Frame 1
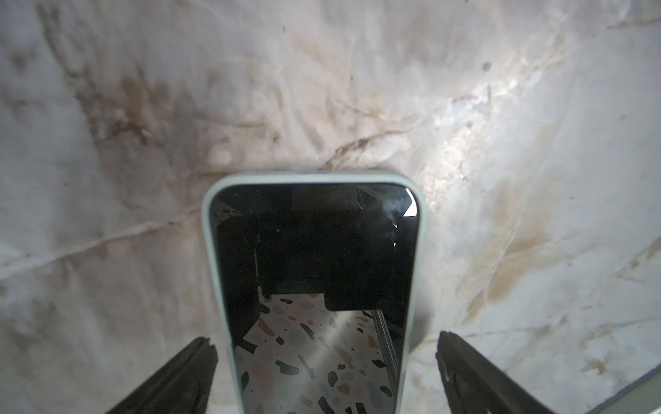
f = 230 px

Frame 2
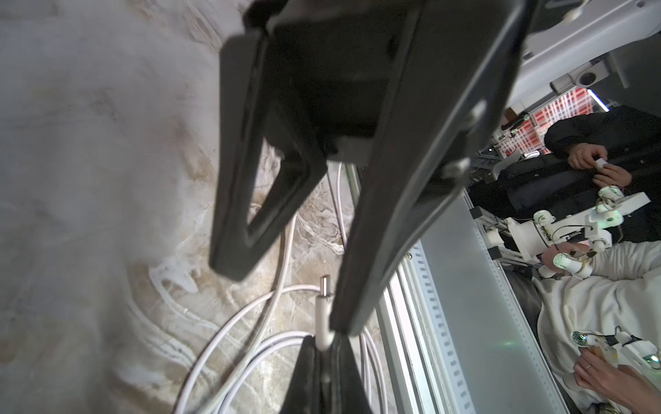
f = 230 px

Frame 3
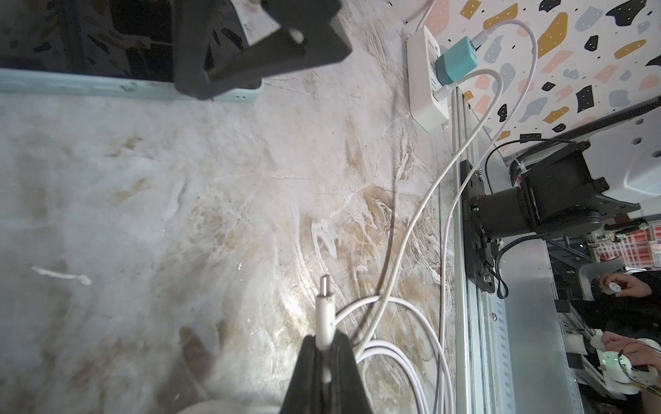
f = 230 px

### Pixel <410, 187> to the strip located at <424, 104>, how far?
11.9 centimeters.

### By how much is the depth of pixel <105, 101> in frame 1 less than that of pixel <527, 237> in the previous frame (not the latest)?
72.1 centimeters.

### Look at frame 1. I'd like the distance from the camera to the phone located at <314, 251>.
8.4 centimeters.

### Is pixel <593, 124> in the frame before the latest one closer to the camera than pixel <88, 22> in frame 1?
No.

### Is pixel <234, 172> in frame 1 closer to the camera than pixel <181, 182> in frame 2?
Yes.

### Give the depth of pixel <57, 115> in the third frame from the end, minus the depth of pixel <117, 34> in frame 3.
-3.9 centimeters.

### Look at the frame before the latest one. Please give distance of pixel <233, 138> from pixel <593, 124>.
142.9 centimeters.

